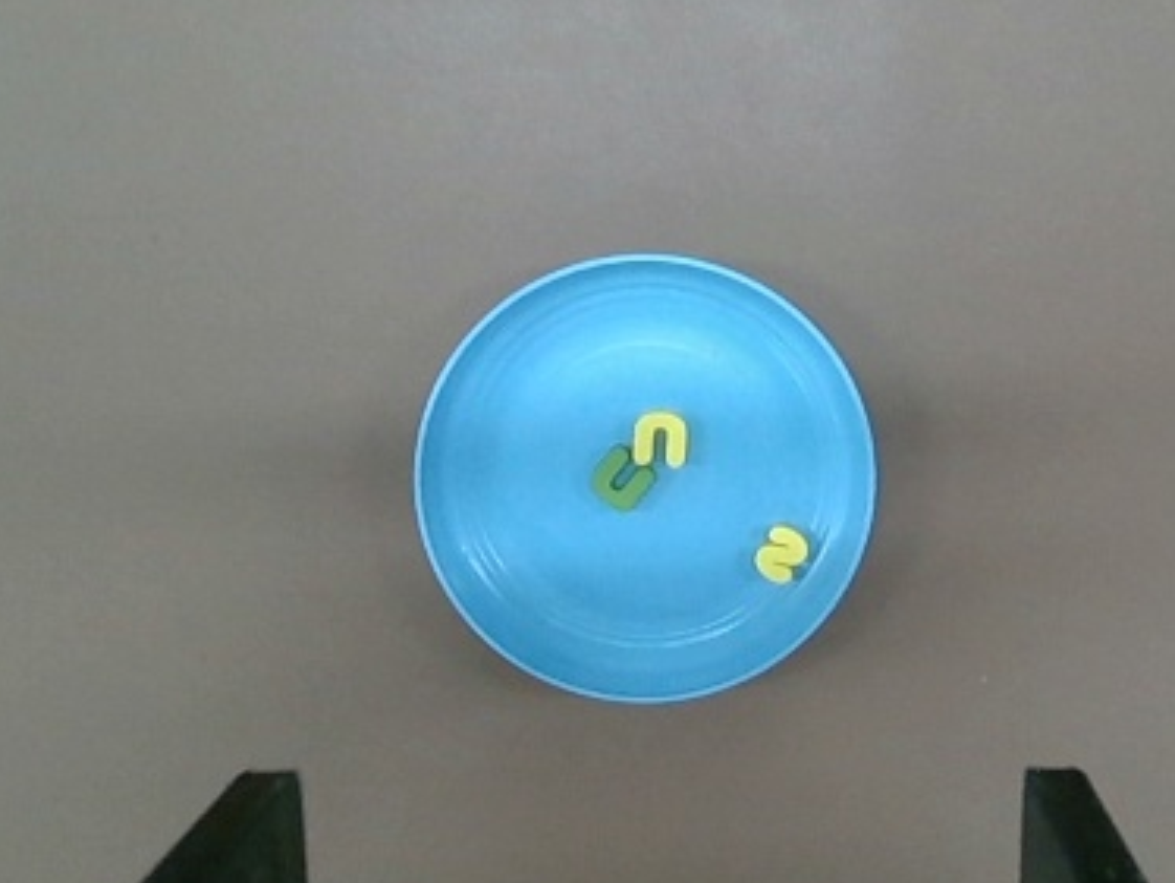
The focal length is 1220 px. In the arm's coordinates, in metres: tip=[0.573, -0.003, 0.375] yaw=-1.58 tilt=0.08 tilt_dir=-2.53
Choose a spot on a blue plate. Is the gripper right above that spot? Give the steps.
Blue plate: pixel (620, 595)
Spot straight below the gripper: (682, 345)
Offset right in the image ≈ -0.031 m
Offset up in the image ≈ -0.113 m
Image right, in the arm's axes = (cos(yaw), sin(yaw)) = (cos(-1.58), sin(-1.58)) = (-0.009, -1.000)
Image up, in the arm's axes = (-sin(yaw), cos(yaw)) = (1.000, -0.009)
Move = offset right · image right + offset up · image up = -0.031 · (-0.009, -1.000) + (-0.113) · (1.000, -0.009) = (-0.113, 0.032) m
Goal = tip + move = (0.573, -0.003) + (-0.113, 0.032) = (0.460, 0.029) m
Length of the move = √((-0.113)² + 0.032²) = 0.117 m
Lined up (within 0.02 m)? 0.117 ≥ 0.02, so no
